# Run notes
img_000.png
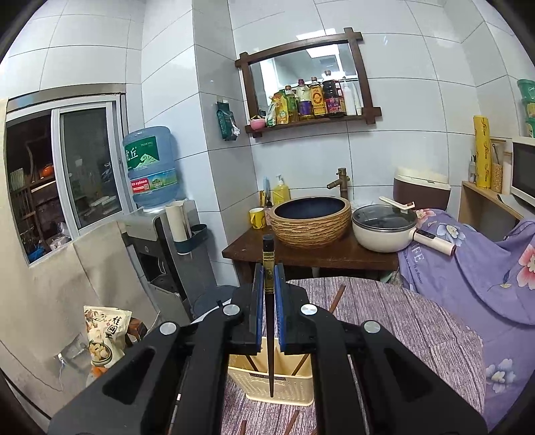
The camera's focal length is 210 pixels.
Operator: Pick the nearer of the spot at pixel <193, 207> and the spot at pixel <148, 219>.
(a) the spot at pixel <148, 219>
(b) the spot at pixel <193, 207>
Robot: (a) the spot at pixel <148, 219>
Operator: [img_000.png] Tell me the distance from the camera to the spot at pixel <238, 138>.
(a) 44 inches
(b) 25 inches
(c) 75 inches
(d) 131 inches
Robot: (a) 44 inches
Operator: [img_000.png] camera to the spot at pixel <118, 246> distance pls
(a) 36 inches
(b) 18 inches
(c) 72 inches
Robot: (a) 36 inches
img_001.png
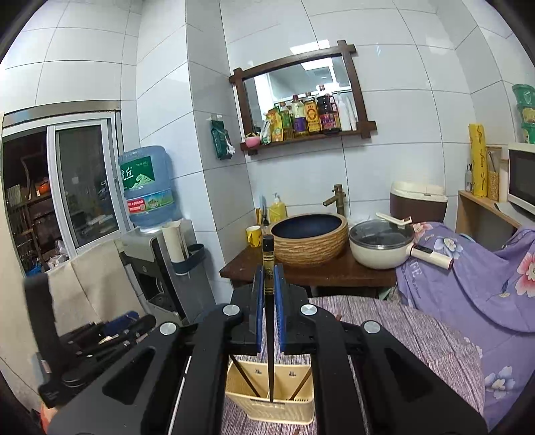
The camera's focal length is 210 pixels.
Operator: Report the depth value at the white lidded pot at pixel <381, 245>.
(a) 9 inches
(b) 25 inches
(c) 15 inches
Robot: (b) 25 inches
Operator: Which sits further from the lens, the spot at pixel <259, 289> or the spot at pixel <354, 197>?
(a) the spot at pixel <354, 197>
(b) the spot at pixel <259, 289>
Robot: (a) the spot at pixel <354, 197>
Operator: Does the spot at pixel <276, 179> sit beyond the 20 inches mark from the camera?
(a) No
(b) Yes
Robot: (b) Yes
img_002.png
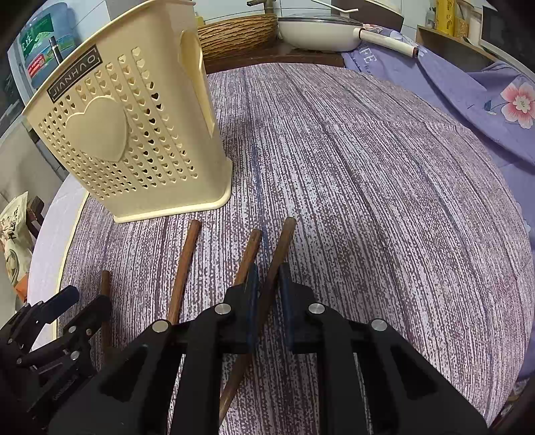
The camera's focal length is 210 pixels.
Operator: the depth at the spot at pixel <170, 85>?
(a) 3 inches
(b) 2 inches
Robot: (a) 3 inches
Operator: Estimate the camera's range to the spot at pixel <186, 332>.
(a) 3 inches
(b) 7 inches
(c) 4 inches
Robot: (a) 3 inches
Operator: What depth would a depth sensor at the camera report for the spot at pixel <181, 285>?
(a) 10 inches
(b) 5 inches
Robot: (b) 5 inches
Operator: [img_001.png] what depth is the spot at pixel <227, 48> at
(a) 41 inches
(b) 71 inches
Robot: (a) 41 inches
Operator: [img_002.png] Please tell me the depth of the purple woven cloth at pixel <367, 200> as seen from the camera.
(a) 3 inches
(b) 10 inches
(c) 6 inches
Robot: (c) 6 inches
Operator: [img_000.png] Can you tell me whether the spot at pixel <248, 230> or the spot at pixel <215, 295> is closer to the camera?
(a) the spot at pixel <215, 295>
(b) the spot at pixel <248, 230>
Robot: (a) the spot at pixel <215, 295>
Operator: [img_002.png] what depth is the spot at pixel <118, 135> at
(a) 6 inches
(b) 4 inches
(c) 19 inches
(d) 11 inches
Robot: (b) 4 inches
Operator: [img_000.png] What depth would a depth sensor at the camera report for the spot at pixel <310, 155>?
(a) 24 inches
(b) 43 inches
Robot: (b) 43 inches
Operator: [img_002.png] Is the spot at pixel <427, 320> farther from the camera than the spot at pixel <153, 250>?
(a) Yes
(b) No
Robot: (b) No
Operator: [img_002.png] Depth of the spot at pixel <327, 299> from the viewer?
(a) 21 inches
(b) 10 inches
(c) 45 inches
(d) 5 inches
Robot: (d) 5 inches
